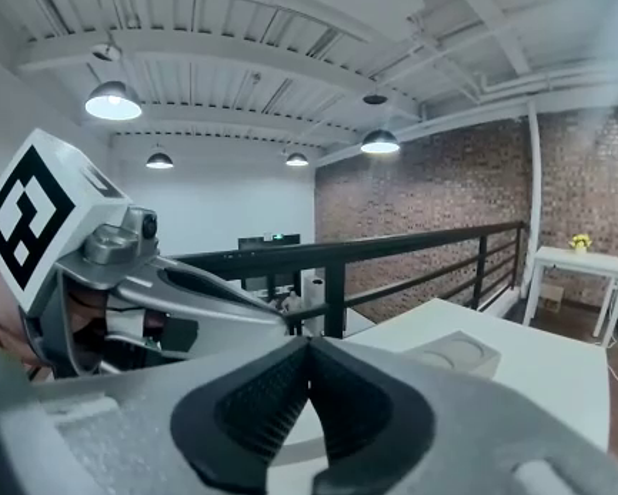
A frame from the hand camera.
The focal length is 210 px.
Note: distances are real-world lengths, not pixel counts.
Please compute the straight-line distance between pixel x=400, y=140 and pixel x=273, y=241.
roughly 417 cm
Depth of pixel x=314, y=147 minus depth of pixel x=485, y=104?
roughly 408 cm
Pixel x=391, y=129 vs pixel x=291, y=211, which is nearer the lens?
pixel x=391, y=129
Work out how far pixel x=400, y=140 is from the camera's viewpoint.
roughly 370 cm
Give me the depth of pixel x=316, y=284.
roughly 593 cm
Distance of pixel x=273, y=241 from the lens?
roughly 611 cm
